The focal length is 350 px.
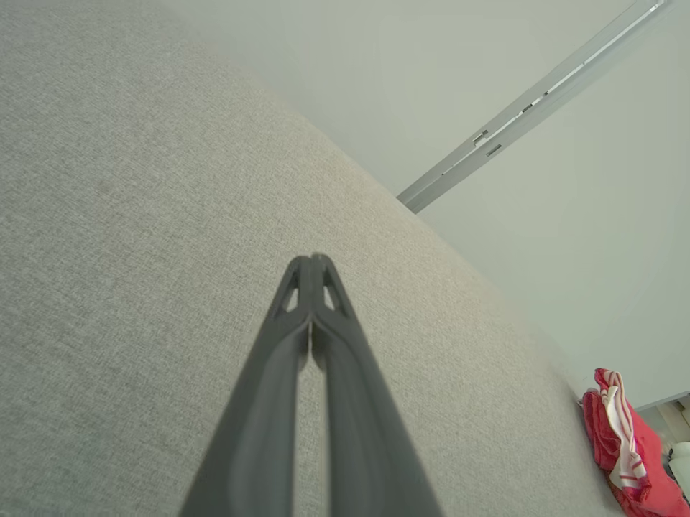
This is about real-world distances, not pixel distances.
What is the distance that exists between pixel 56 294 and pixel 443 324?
0.337m

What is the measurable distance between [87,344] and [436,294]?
346mm

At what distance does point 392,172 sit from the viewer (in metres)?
0.861

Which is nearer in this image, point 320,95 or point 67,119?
point 67,119

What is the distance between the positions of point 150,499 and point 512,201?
929 mm

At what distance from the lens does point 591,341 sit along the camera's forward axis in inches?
45.13

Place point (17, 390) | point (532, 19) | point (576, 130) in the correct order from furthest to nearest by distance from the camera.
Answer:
1. point (576, 130)
2. point (532, 19)
3. point (17, 390)

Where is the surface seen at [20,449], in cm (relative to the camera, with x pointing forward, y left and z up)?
(12.1, 12.8, -7.7)

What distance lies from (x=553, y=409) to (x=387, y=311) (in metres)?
0.314

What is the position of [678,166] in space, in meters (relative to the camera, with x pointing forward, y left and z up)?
(0.817, -0.726, 0.201)

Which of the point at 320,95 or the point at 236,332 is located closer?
the point at 236,332

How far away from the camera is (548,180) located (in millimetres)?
856

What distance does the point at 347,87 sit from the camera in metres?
0.733

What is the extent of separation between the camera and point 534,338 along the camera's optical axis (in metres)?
0.609

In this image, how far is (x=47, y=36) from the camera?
22.0 cm

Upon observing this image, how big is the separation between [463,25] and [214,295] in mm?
706

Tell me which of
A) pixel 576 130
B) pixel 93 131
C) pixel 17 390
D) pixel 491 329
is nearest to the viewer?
pixel 17 390

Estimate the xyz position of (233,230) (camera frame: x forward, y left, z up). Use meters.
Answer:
(0.243, 0.079, 0.020)

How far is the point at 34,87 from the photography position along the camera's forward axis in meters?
0.189

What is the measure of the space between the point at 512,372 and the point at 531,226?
23.53 inches

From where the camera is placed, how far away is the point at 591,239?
3.090ft

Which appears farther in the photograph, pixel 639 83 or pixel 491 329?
pixel 639 83

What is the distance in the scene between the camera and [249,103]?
36.6 centimetres
